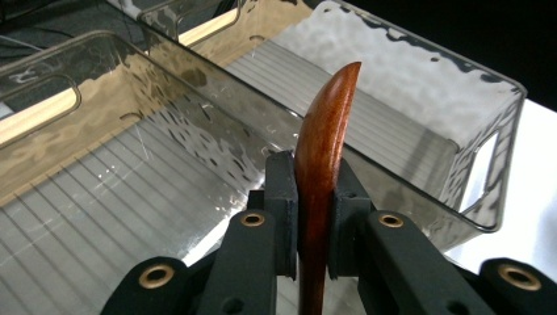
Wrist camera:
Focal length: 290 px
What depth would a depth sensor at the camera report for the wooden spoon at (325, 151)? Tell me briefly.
The camera is 8.0 centimeters from the wooden spoon at (325, 151).
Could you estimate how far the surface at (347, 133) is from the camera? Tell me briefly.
The camera is 26.7 centimeters from the surface at (347, 133).
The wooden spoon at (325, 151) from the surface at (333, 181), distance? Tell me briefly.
approx 0.9 centimeters
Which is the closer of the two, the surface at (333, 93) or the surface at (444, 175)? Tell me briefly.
The surface at (333, 93), I think.
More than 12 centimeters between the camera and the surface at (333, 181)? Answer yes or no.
no
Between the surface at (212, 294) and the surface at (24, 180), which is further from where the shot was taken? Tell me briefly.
The surface at (24, 180), it's more distant.
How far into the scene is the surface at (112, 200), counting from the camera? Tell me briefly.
Close to 19.7 centimeters.
